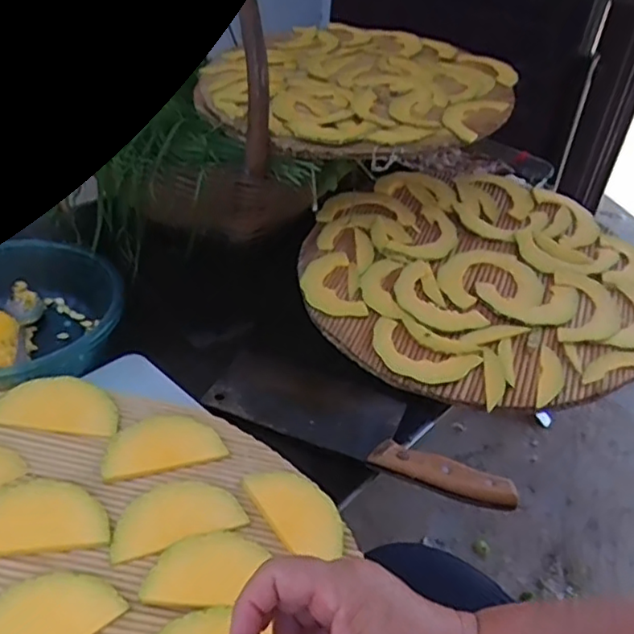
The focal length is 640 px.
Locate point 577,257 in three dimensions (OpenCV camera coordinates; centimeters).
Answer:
(33.7, -7.7, 82.9)

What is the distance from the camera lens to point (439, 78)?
911 mm

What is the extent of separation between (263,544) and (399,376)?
0.883 ft

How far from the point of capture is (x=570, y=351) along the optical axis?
2.346ft

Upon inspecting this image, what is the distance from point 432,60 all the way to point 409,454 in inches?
25.26

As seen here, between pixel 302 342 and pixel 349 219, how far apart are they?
225 mm

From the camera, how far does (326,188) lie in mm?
817

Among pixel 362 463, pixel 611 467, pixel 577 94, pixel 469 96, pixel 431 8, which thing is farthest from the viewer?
pixel 431 8

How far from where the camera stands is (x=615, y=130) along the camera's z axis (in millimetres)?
1674

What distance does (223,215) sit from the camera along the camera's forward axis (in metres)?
0.831

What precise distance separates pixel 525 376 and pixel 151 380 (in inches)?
15.45

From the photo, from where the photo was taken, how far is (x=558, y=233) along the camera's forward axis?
86.7 cm

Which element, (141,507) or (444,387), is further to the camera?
(444,387)

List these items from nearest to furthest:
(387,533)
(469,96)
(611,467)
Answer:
(469,96), (387,533), (611,467)

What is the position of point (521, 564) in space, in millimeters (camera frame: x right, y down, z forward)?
(324, 391, 1012)

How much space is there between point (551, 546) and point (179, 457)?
76.1 centimetres

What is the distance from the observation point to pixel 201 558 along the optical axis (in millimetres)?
437

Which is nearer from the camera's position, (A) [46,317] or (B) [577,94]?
(A) [46,317]

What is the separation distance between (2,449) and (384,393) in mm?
363

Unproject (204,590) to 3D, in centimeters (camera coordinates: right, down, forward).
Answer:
(-7.4, 18.0, 42.1)

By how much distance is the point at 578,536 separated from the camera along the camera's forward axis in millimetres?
1061

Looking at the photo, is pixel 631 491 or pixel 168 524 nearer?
pixel 168 524

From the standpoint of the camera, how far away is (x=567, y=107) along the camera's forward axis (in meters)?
1.361
